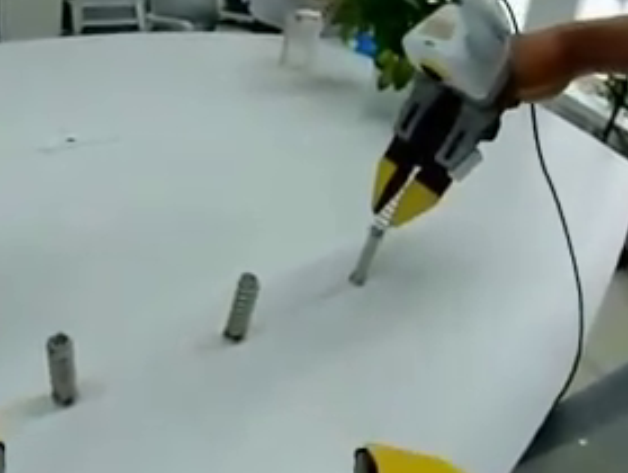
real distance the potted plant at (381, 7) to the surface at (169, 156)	51.0cm
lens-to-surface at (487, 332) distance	44.4cm
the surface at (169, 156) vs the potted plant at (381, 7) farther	the potted plant at (381, 7)
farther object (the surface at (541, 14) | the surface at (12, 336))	the surface at (541, 14)
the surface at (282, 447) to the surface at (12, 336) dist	20.1cm
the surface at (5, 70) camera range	70.9cm
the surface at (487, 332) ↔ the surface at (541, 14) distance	579.8cm
